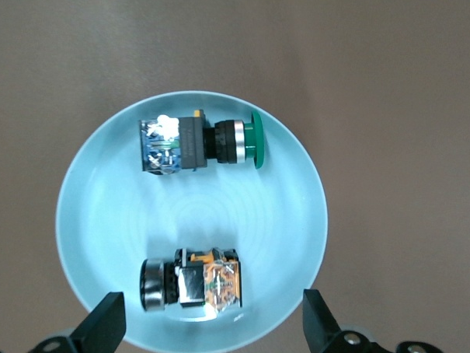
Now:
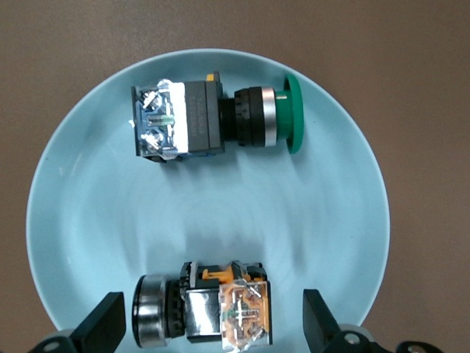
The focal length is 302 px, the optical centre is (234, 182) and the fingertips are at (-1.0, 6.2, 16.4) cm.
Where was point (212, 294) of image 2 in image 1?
[198, 271]
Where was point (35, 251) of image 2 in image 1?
[63, 241]
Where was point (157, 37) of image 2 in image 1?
[154, 76]
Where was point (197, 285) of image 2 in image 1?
[187, 265]
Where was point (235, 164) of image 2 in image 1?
[215, 175]
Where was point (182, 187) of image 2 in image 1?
[175, 193]
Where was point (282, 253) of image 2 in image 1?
[251, 240]
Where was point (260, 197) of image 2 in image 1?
[234, 200]
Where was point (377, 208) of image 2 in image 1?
[319, 208]
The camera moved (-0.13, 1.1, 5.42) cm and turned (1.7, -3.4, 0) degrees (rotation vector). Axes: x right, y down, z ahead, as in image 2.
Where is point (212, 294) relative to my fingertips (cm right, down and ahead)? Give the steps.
Match in image 1: (198, 271)
Lens distortion: small
Corrected for the turn = (198, 271) rotated by (-1.7, 3.4, 0) degrees = (216, 280)
Parallax in y = 280 - 294 = -14 px
Pixels from centre = 280 - 182 = 98 px
Depth = (focal length · move down - pixels from centre · move ahead) / parallax = (302 · 1.1 - 98 · 5.42) / (-14) = (332.2 - 531.16) / (-14) = -198.96 / (-14) = 14.2 cm
Right of the camera = (x - centre x) · depth / focal length = (212 - 234) · 14.2 / 302 = -1.0 cm
Down from the camera = (y - centre y) · depth / focal length = (294 - 182) · 14.2 / 302 = 5.3 cm
Offset = (right, down, depth) - fingertips = (-1.0, 5.3, 14.2) - (-1.0, 6.2, 16.4) = (0.0, -0.9, -2.2) cm
Would closing now pinch that exact spot? maybe
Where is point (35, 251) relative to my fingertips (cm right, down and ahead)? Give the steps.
Match in image 1: (63, 241)
Lens distortion: small
Corrected for the turn = (63, 241) rotated by (-1.7, 3.4, 0) degrees = (85, 248)
Parallax in x = 85 - 35 = 50 px
Pixels from centre = 85 - 234 = -149 px
Depth = (focal length · move right - pixels from centre · move ahead) / parallax = (302 · (-0.13) - (-149) · 5.42) / 50 = (-39.26 - (-807.58)) / 50 = 768.32 / 50 = 15.4 cm
Right of the camera ≈ -10.3 cm
Down from the camera ≈ 3.5 cm
Offset = (right, down, depth) - fingertips = (-10.3, 3.5, 15.4) - (-1.0, 6.2, 16.4) = (-9.3, -2.7, -1.0) cm
Would closing now pinch that exact spot? no
